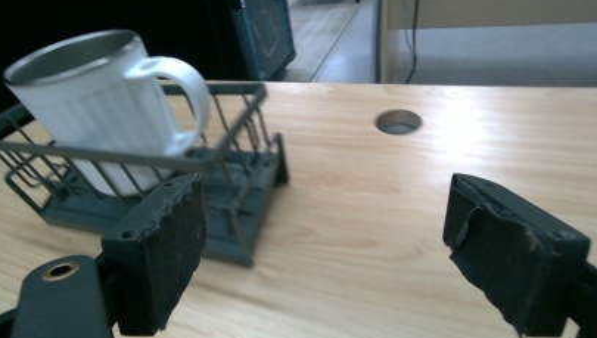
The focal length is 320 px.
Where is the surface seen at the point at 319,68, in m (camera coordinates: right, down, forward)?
(0.130, -0.626, 2.003)

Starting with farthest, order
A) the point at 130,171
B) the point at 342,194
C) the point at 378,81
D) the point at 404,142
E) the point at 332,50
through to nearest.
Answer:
the point at 332,50, the point at 378,81, the point at 404,142, the point at 342,194, the point at 130,171

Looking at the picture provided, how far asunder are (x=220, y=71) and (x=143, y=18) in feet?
1.168

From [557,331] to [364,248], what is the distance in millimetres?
175

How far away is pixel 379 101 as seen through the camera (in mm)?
387

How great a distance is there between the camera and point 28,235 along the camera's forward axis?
0.307m

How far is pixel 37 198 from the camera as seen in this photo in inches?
13.83

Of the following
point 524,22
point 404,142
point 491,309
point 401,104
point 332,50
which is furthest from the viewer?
point 332,50

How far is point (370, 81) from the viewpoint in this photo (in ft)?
5.793

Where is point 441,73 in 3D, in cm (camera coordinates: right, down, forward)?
(78.9, -52.9, 176.3)

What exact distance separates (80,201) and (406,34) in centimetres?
196.4

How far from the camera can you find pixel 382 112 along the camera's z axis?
367mm

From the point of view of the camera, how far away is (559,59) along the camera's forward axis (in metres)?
1.669

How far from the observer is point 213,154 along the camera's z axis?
18.6 cm

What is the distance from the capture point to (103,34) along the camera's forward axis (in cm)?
25.2

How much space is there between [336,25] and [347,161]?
8.256 ft

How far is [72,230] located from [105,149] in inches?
5.43

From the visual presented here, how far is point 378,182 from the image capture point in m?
0.285

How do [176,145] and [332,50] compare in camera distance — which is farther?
[332,50]

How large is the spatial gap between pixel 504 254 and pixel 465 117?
30.6cm

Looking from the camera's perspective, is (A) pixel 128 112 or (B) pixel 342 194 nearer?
(A) pixel 128 112

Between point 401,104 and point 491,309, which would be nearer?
point 491,309

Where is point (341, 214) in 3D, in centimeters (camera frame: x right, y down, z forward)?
(3.5, 3.8, 26.4)
